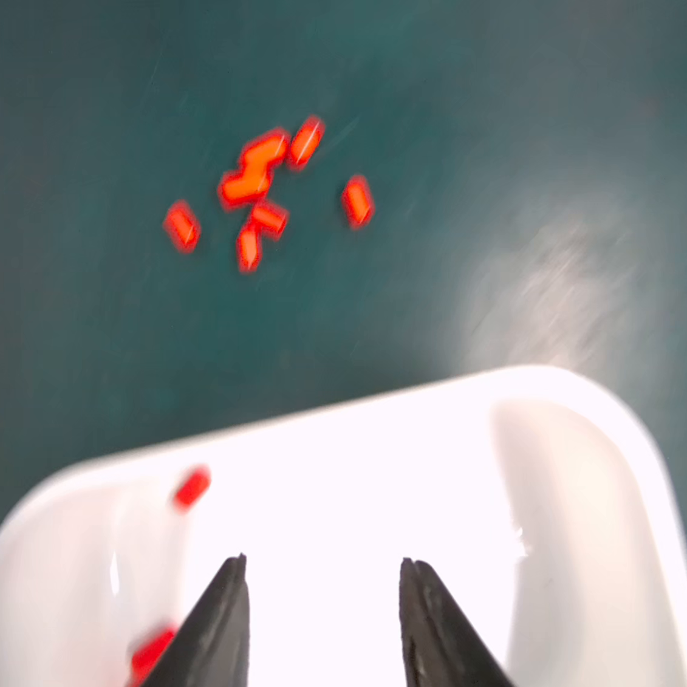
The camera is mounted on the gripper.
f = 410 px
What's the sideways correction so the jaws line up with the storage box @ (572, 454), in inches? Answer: 4 inches right.
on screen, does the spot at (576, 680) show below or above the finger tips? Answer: Below.
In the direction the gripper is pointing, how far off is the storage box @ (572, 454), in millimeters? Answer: Approximately 81 millimeters.
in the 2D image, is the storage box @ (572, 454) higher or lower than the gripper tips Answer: Higher.
